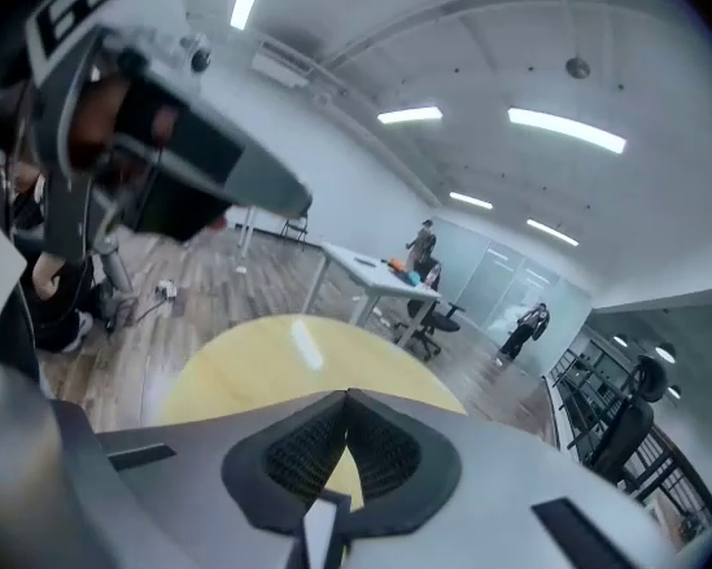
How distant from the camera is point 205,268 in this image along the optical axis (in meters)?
1.772

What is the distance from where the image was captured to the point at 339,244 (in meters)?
5.216

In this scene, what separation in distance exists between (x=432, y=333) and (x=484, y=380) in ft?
3.618

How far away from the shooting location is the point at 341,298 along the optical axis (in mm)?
2747

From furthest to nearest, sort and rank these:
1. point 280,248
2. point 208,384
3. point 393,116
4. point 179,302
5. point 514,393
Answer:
point 280,248 > point 393,116 > point 514,393 > point 179,302 > point 208,384

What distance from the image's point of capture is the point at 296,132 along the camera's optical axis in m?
3.386

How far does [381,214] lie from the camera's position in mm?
5462

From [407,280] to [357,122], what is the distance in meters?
3.761

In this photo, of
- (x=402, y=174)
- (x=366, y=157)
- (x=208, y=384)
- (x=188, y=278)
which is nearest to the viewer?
(x=208, y=384)

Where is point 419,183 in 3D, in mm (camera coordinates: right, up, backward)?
(1737, 2760, -4947)

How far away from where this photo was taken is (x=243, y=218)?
11.714 feet

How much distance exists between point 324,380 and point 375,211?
5459mm

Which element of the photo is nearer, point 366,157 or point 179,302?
point 179,302

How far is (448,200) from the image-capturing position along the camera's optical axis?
5764 mm

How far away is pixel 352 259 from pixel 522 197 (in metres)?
5.478

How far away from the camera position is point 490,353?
3451 millimetres

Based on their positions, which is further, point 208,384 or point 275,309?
point 275,309

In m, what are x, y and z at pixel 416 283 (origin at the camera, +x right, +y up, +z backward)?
(0.475, 0.012, -1.501)

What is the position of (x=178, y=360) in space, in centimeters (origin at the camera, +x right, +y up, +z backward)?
(-100.1, -42.5, -82.5)

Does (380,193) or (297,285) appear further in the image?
(380,193)

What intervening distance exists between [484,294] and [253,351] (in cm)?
588.2

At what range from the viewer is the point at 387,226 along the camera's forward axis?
5748 mm

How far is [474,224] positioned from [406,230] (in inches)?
81.99
